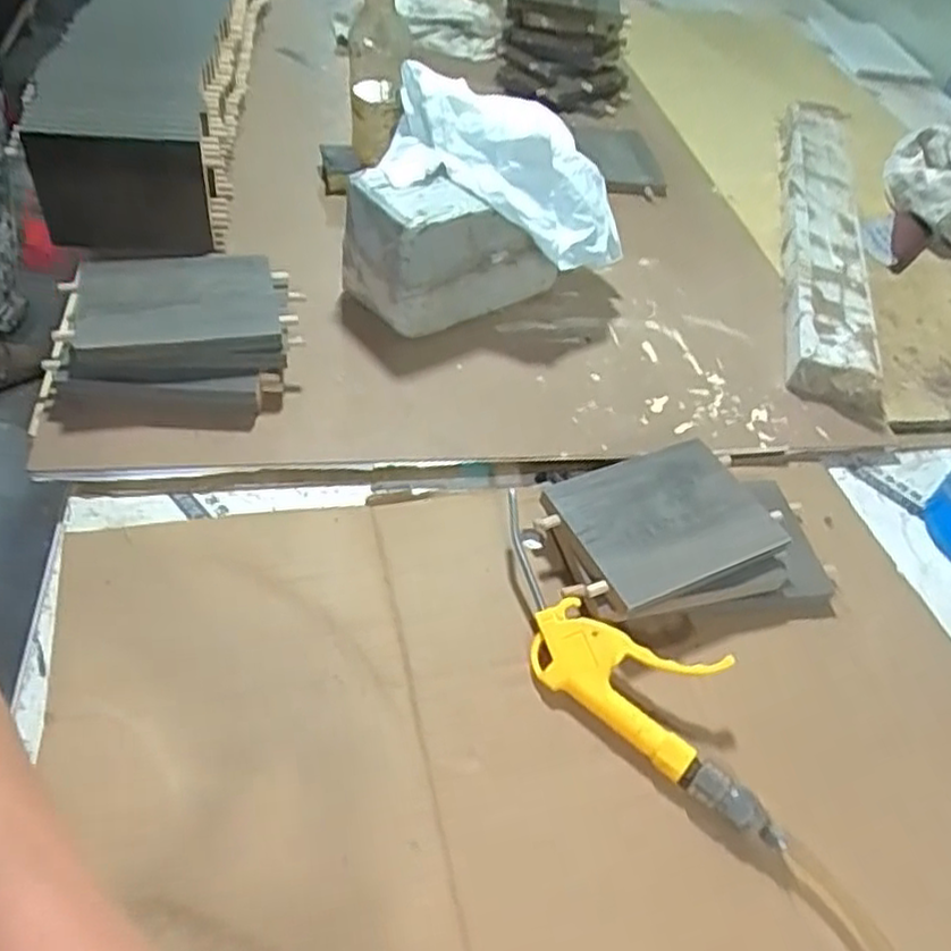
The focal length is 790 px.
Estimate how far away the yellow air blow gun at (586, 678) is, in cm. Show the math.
Edges: (511, 488), (782, 850)
Actual size ≈ 30.5 cm
Size in pixels = √((782 − 511)² + (850 − 488)²) = 452 px
Distance from the camera = focal length × actual size ÷ size in pixels = 790 × 30.5 ÷ 452 = 53.3 cm
